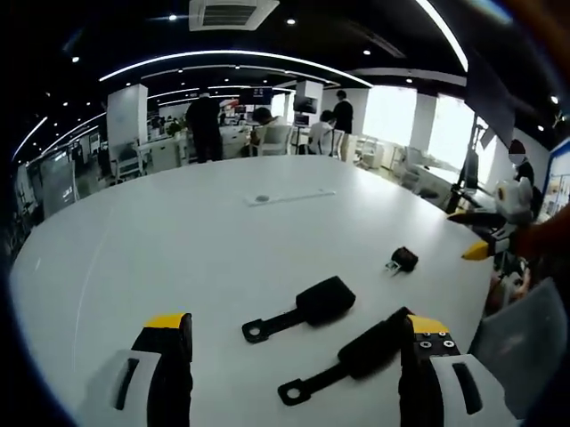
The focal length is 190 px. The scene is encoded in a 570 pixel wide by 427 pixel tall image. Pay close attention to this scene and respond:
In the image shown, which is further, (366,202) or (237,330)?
(366,202)

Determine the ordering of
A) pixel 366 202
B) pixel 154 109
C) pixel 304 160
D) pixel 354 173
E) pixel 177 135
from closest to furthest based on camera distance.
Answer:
pixel 366 202, pixel 354 173, pixel 304 160, pixel 177 135, pixel 154 109

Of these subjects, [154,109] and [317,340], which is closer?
[317,340]

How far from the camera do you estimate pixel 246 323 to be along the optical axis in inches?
8.78

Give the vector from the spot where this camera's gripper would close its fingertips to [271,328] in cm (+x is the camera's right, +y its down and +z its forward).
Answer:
(-3.4, 7.7, 10.8)

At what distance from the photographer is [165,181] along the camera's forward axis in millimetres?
665

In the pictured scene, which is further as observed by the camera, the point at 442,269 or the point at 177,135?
the point at 177,135

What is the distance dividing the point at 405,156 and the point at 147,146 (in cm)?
385.2

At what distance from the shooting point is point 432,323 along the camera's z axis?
2.85 inches

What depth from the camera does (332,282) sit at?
26.4 cm

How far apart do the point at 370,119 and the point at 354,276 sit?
5.446 metres

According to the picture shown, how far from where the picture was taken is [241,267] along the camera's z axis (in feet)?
1.045

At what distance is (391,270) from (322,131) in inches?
121.98

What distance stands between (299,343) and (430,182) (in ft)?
7.812

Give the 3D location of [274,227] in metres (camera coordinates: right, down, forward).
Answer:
(-0.044, 0.001, 0.433)

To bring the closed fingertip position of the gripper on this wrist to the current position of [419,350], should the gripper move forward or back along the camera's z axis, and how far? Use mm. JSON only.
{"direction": "back", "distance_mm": 62}

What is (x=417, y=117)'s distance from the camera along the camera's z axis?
127.76 inches

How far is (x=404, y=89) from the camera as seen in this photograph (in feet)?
10.408

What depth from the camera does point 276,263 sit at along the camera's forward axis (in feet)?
1.097

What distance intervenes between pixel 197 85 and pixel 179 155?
3729 millimetres

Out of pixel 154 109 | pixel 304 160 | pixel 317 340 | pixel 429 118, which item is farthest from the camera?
pixel 154 109

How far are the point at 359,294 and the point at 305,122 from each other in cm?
376.8

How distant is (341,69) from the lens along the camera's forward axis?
3.664 m

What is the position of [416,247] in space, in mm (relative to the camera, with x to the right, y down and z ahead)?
(312, 53, 406)

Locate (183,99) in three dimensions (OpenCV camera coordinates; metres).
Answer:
(-3.340, -3.851, 3.957)

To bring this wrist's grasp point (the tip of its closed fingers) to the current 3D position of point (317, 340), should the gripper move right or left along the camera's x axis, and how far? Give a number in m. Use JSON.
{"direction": "right", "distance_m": 0.028}

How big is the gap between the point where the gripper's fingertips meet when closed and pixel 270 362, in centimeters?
13.1
